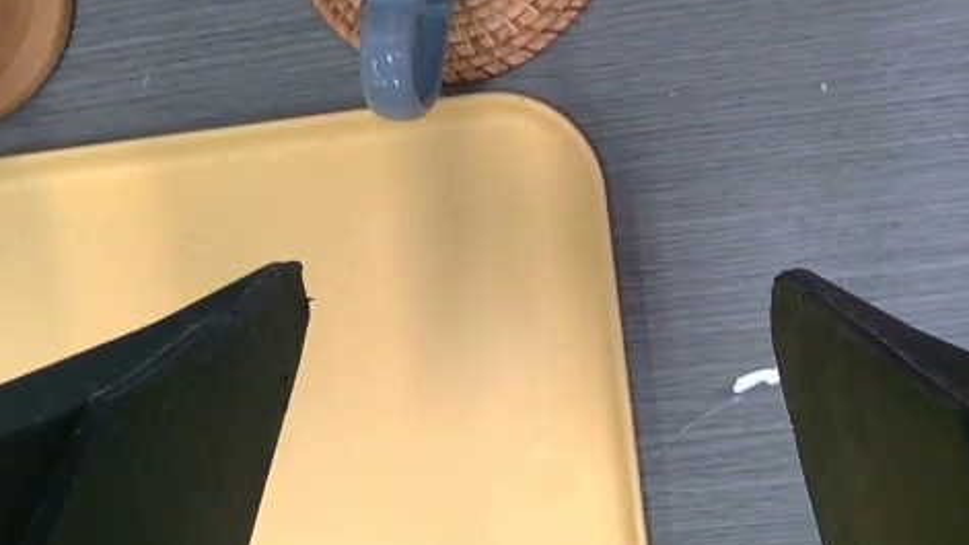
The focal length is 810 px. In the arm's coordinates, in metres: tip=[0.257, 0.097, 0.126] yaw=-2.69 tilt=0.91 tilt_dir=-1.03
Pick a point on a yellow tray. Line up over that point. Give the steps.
Yellow tray: at (449, 527)
Where the gripper would land: (579, 254)
Error right in the picture ≈ -0.044 m
Error up in the picture ≈ -0.091 m
Picture right, in the arm's axes = (cos(yaw), sin(yaw)) = (cos(-2.69), sin(-2.69)) = (-0.900, -0.436)
Picture up, in the arm's axes = (-sin(yaw), cos(yaw)) = (0.436, -0.900)
Move = error right × picture right + error up × picture up = -0.044 × (-0.900, -0.436) + (-0.091) × (0.436, -0.900) = (0.000, 0.101) m
Target = tip + move = (0.257, 0.097) + (0.000, 0.101) = (0.257, 0.198) m
Distance to move = √(0.000² + 0.101²) = 0.101 m
Lined up already (within 0.02 m)? 0.101 ≥ 0.02, so no
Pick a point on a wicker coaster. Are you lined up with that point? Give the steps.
Wicker coaster: at (505, 23)
Where the gripper would land: (579, 254)
Error right in the picture ≈ -0.023 m
Error up in the picture ≈ 0.074 m
Picture right, in the arm's axes = (cos(yaw), sin(yaw)) = (cos(-2.69), sin(-2.69)) = (-0.900, -0.436)
Picture up, in the arm's axes = (-sin(yaw), cos(yaw)) = (0.436, -0.900)
Move = error right × picture right + error up × picture up = -0.023 × (-0.900, -0.436) + 0.074 × (0.436, -0.900) = (0.053, -0.057) m
Target = tip + move = (0.257, 0.097) + (0.053, -0.057) = (0.310, 0.040) m
Distance to move = √(0.053² + (-0.057)²) = 0.078 m
Lined up (within 0.02 m)? 0.078 ≥ 0.02, so no
